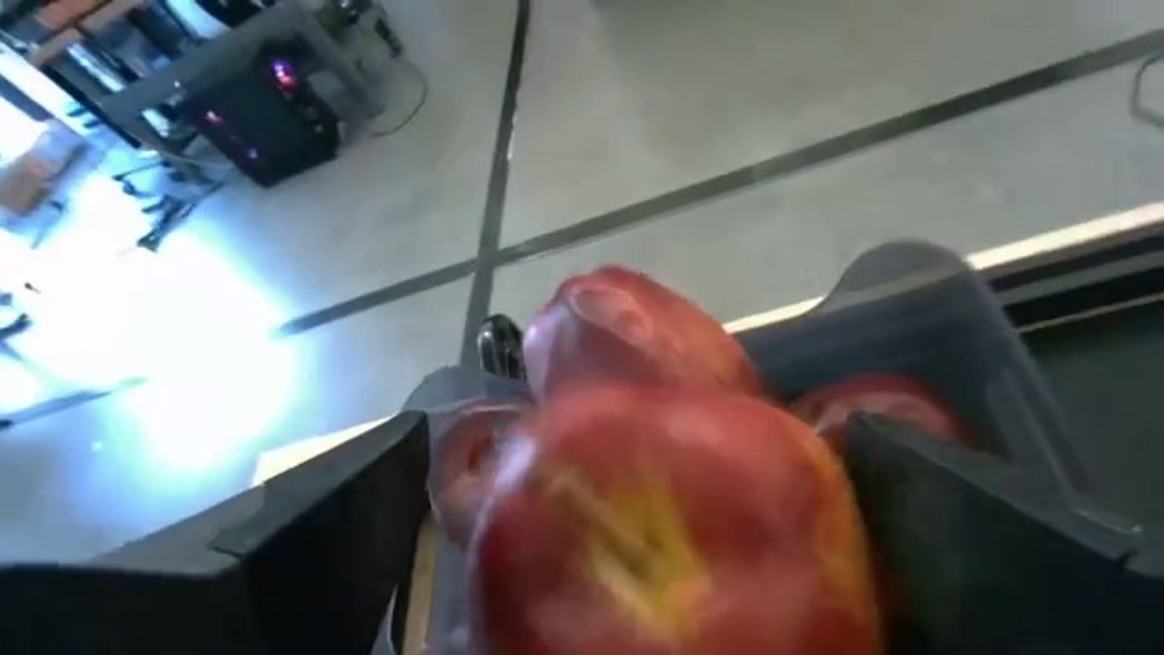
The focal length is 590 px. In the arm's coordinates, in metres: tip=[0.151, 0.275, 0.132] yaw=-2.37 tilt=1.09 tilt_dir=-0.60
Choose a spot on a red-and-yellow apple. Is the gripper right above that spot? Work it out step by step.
Red-and-yellow apple: pixel (657, 519)
Spot straight below the gripper: (641, 436)
Gap right in the picture ≈ 0.007 m
Gap up in the picture ≈ -0.027 m
Picture right, in the arm's axes = (cos(yaw), sin(yaw)) = (cos(-2.37), sin(-2.37)) = (-0.717, -0.697)
Picture up, in the arm's axes = (-sin(yaw), cos(yaw)) = (0.697, -0.717)
Move = gap right × picture right + gap up × picture up = 0.007 × (-0.717, -0.697) + (-0.027) × (0.697, -0.717) = (-0.024, 0.014) m
Goal = tip + move = (0.151, 0.275) + (-0.024, 0.014) = (0.127, 0.289) m
Length of the move = √((-0.024)² + 0.014²) = 0.028 m
Lined up (within 0.02 m)? 0.028 ≥ 0.02, so no
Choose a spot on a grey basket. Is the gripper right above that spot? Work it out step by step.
Grey basket: pixel (928, 299)
Spot straight below the gripper: (641, 436)
Gap right in the picture ≈ 0.074 m
Gap up in the picture ≈ 0.065 m
Picture right, in the arm's axes = (cos(yaw), sin(yaw)) = (cos(-2.37), sin(-2.37)) = (-0.717, -0.697)
Picture up, in the arm's axes = (-sin(yaw), cos(yaw)) = (0.697, -0.717)
Move = gap right × picture right + gap up × picture up = 0.074 × (-0.717, -0.697) + 0.065 × (0.697, -0.717) = (-0.008, -0.098) m
Goal = tip + move = (0.151, 0.275) + (-0.008, -0.098) = (0.143, 0.177) m
Length of the move = √((-0.008)² + (-0.098)²) = 0.098 m
Lined up (within 0.02 m)? 0.098 ≥ 0.02, so no
